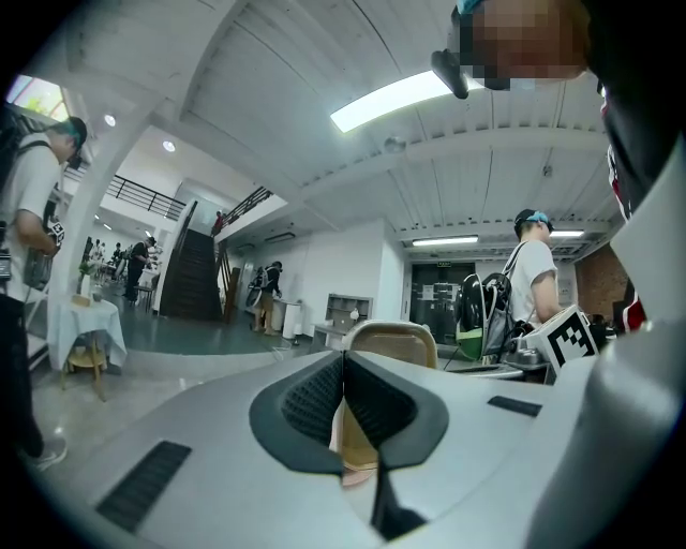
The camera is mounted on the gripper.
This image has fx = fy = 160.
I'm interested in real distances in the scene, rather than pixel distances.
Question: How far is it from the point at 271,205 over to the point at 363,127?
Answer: 2.51 m

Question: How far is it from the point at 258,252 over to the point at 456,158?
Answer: 6.69 m

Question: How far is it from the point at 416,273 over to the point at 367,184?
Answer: 4.03 m

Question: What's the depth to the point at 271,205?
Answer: 3.22 m

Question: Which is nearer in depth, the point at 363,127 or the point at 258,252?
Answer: The point at 363,127

